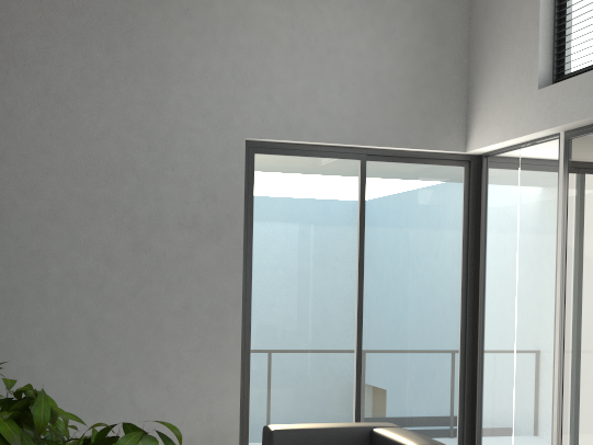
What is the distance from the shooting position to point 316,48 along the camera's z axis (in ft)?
25.3

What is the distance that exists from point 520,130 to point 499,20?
3.19 feet

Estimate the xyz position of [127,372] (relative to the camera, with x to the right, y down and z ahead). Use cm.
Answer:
(-126, 111, 717)

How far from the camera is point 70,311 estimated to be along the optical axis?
279 inches

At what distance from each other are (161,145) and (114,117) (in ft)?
1.30

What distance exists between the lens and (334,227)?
7791 millimetres

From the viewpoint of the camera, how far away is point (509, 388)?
293 inches

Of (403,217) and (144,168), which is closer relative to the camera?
(144,168)

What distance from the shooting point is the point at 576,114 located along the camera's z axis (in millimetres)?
6456

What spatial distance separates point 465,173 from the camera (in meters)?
8.15

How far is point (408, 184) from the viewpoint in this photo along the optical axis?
8.01m

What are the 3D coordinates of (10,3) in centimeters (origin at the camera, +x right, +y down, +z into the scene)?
(-205, -156, 710)

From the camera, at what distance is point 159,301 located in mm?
7271

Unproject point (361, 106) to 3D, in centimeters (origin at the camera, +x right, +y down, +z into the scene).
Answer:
(51, -91, 780)

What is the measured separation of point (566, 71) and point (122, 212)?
3345mm

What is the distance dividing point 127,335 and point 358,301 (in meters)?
1.88

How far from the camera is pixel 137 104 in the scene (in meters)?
7.31

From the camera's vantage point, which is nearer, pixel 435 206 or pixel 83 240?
pixel 83 240

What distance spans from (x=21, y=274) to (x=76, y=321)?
20.3 inches

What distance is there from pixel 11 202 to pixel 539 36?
155 inches

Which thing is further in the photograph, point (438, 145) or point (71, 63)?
point (438, 145)
